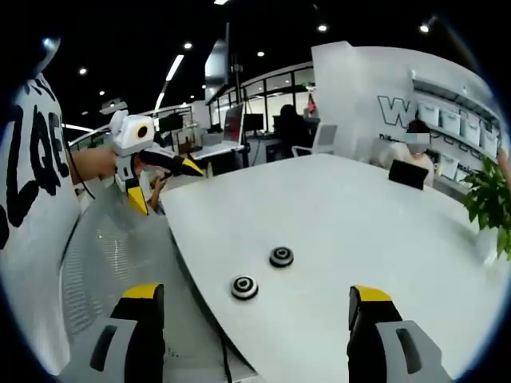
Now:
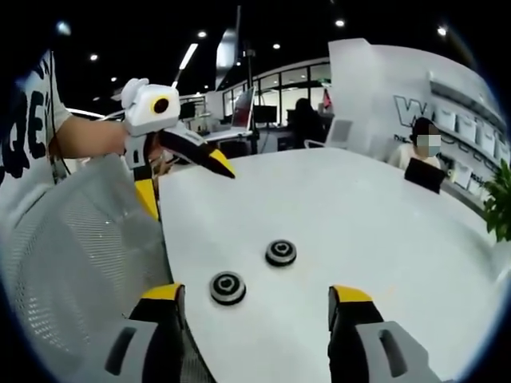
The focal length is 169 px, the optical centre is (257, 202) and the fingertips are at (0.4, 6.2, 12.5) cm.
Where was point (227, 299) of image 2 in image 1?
[245, 295]
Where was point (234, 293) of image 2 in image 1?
[250, 291]
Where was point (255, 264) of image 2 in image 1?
[261, 267]
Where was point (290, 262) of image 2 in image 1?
[289, 263]
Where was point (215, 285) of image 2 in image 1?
[235, 285]
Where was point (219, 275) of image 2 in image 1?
[237, 277]
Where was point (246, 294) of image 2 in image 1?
[258, 291]
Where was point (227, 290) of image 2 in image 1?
[244, 289]
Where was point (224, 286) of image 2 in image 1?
[242, 285]
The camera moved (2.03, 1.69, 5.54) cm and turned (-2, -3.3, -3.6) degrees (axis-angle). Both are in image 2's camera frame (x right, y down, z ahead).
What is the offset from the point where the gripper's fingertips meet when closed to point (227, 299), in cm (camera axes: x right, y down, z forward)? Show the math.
Same point in image 1: (245, 295)
Lens distortion: too large to triangulate
Depth by eye ≈ 16.2 cm
Right of the camera ≈ -3.2 cm
Down from the camera ≈ 10.6 cm
Offset = (right, down, depth) - fingertips = (-3.2, 10.6, 16.2) - (0.4, 6.2, 12.5) = (-3.6, 4.4, 3.7) cm
Would the fingertips close on that exact spot? no
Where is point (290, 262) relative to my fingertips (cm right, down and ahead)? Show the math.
Same point in image 1: (289, 263)
Lens distortion: small
Without the rotation = (289, 263) rotated by (2, 3.3, 3.6) degrees = (295, 259)
Disparity in x = 295 - 290 = 5 px, too small to triangulate
Depth by eye ≈ 22.0 cm
Right of the camera ≈ 4.5 cm
Down from the camera ≈ 8.2 cm
Offset = (right, down, depth) - fingertips = (4.5, 8.2, 22.0) - (0.4, 6.2, 12.5) = (4.1, 2.0, 9.5) cm
Would the fingertips close on that exact spot? no
